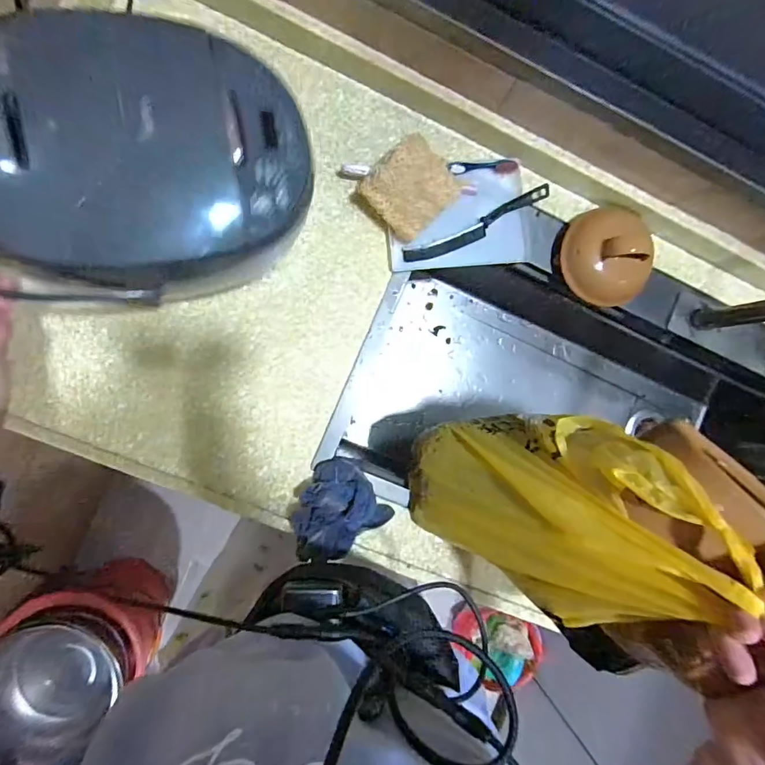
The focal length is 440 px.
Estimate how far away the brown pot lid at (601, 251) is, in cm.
59.3
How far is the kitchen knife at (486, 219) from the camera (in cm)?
59.9
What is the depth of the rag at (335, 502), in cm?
56.3
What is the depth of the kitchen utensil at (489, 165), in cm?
60.2
